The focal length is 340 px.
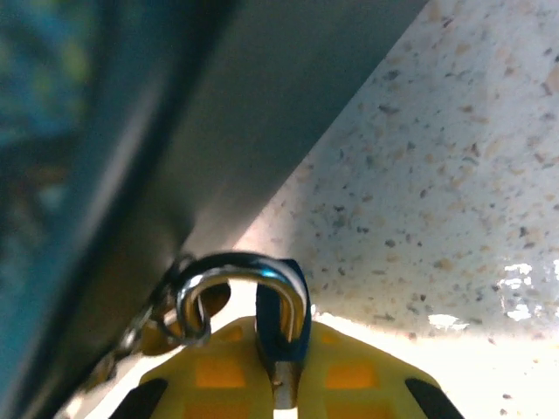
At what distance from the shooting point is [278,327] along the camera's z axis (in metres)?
0.068

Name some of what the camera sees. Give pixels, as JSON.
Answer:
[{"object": "small metal ring", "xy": [194, 316]}]

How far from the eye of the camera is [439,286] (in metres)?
0.088

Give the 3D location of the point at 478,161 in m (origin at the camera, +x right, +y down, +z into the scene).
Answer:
(0.044, -0.012, 0.076)

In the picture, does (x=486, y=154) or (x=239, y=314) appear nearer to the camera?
(x=486, y=154)

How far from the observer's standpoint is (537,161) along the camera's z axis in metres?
0.073

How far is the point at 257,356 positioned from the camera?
0.237ft

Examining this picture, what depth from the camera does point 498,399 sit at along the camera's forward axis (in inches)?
3.65

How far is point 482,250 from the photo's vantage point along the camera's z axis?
8.2cm

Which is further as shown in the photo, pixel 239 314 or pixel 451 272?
pixel 239 314

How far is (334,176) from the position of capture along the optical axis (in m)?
0.088

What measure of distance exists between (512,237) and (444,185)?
2.0 cm

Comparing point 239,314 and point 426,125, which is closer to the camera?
point 426,125

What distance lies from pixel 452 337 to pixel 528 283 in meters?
0.024

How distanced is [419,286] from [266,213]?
1.80 inches

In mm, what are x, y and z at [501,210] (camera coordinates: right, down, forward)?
(51, -1, 78)

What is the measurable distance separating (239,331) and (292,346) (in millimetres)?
20

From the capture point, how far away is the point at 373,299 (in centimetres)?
9.5
